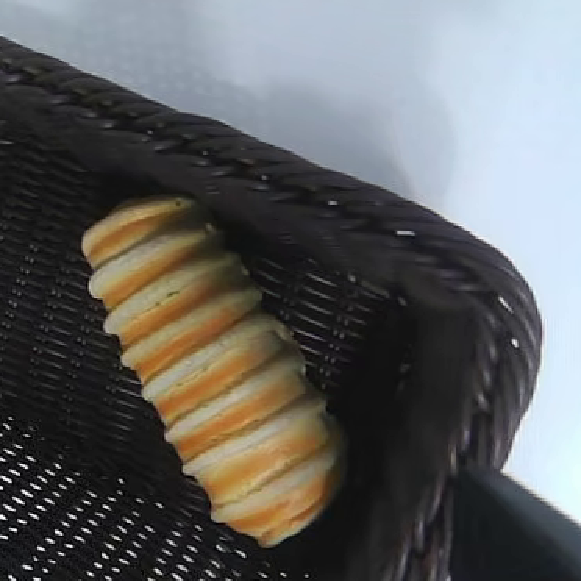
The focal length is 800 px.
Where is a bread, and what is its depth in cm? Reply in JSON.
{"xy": [213, 366], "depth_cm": 29.8}
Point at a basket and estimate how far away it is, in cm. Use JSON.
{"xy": [480, 314], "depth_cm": 21.5}
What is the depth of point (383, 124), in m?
0.339
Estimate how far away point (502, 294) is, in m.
0.212
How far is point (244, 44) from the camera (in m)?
0.354
